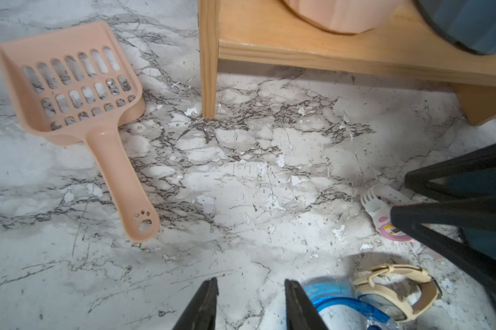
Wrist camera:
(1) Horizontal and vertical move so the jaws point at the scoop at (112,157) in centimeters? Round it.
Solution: Left 11cm and up 3cm
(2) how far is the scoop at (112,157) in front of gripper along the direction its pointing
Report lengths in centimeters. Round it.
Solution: 8cm
